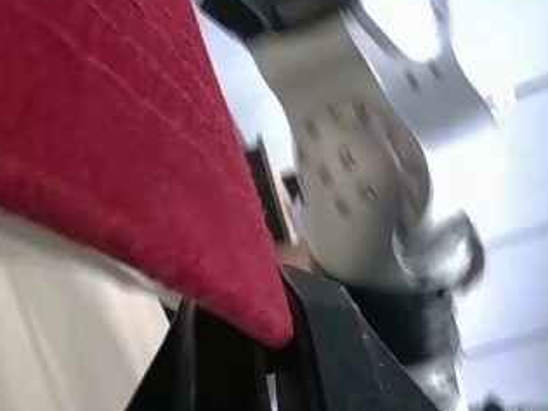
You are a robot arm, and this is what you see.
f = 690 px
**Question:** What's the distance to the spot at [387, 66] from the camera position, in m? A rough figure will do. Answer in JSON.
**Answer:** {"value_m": 0.24}

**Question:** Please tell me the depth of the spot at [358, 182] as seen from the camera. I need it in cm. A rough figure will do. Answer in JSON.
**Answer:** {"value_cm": 25}

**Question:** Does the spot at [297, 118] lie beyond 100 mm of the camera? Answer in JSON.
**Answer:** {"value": true}

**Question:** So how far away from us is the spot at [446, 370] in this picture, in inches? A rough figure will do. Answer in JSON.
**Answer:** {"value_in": 11}

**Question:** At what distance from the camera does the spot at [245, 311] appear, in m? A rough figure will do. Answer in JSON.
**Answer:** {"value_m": 0.07}

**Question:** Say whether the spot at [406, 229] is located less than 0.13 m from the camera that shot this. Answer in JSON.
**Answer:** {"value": false}

